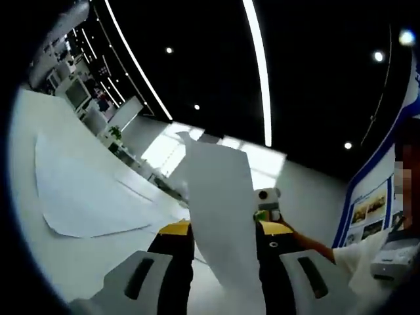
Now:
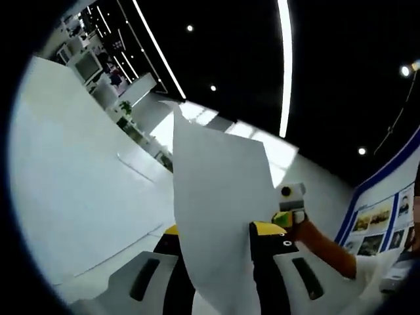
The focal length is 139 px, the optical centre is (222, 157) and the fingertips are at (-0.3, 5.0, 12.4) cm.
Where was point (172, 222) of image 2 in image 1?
[165, 224]
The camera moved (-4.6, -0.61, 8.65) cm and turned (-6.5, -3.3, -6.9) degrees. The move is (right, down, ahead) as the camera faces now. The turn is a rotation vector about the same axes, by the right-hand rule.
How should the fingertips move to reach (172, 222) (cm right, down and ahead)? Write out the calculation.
Match in image 1: (165, 224)
Lens distortion: too large to triangulate
Estimated depth ≈ 27.2 cm
Right of the camera ≈ -11.4 cm
Down from the camera ≈ 14.7 cm
From the fingertips = (right, down, depth) − fingertips = (-11.4, 14.7, 27.2) − (-0.3, 5.0, 12.4) = (-11.1, 9.7, 14.8) cm
Would closing now pinch that exact spot? no
